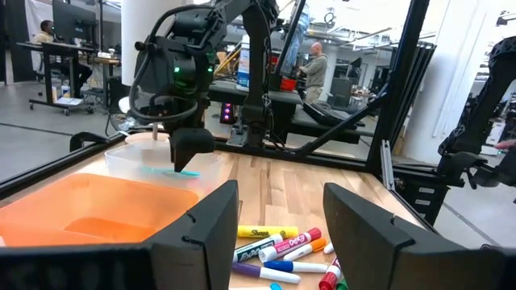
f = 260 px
Suppose a robot drags the orange bin at pixel (92, 209) a little to the left. Relative to the image, is that away from the centre or toward the centre?
=> away from the centre
If the gripper pulled the white-capped orange marker at pixel (316, 245) sideways toward itself, which way would the white-capped orange marker at pixel (316, 245) slide, left or right, from the camera's view?
=> left
